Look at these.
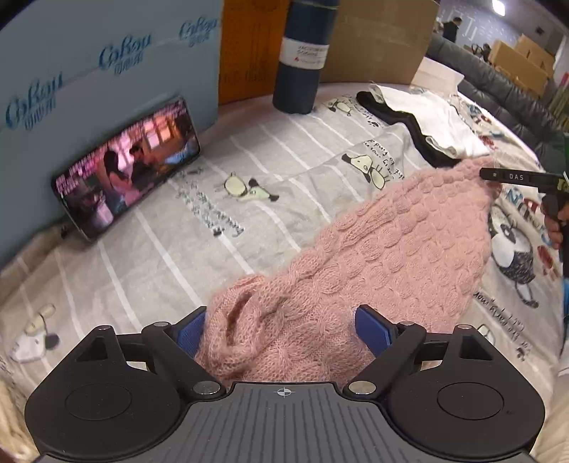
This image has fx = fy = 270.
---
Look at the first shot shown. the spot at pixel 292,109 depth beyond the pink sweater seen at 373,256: 16.3 centimeters
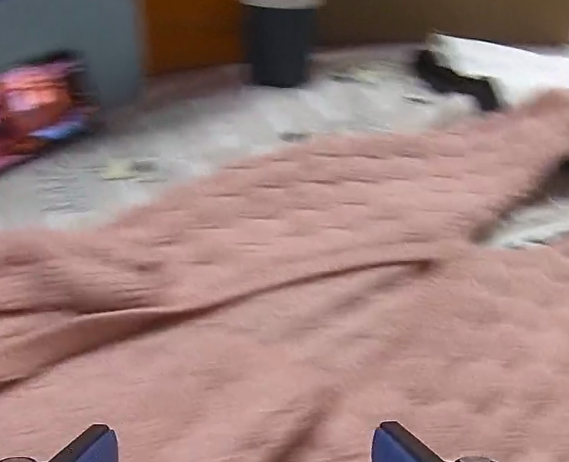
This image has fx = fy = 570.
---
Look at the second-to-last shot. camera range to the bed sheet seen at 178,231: 21.5 centimeters
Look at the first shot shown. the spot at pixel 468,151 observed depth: 35.5 centimeters
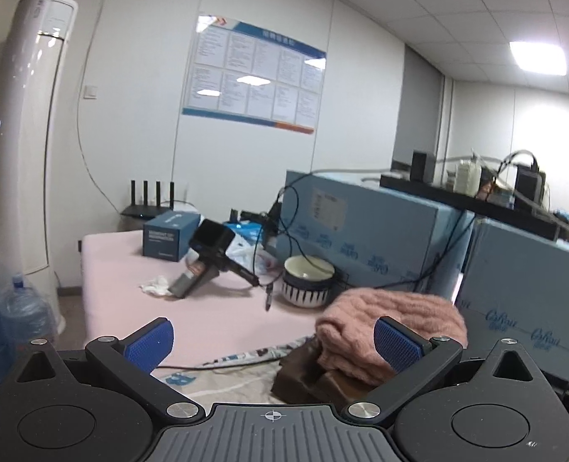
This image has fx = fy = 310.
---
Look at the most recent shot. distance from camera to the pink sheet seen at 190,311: 55.8 centimeters
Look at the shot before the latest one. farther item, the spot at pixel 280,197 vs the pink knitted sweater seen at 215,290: the spot at pixel 280,197
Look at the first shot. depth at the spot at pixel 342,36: 37.8 centimeters
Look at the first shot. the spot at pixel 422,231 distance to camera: 23.0 centimeters
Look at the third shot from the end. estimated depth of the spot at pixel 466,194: 28.0 centimeters
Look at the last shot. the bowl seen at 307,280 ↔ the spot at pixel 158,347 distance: 52.0 centimeters
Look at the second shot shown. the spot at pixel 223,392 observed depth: 22.5 centimeters
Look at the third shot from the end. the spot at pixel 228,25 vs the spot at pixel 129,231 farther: the spot at pixel 228,25
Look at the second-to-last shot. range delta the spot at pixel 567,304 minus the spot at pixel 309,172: -8.1 centimeters
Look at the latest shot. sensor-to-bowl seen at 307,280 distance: 62.2 centimeters
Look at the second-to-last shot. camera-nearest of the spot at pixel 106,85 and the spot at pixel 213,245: the spot at pixel 213,245
